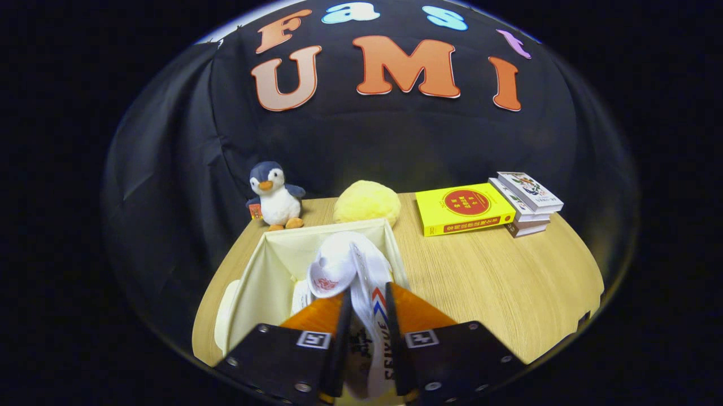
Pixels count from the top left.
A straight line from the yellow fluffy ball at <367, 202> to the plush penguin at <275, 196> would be 26.3 centimetres long.
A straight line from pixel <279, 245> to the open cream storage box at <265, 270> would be 5.1 centimetres long.
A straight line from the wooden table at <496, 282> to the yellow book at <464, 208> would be 23.4 centimetres long.
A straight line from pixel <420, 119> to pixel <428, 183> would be 28.2 centimetres long.
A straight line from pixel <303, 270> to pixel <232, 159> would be 74.8 centimetres long.
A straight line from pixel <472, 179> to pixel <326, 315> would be 75.2 centimetres long.
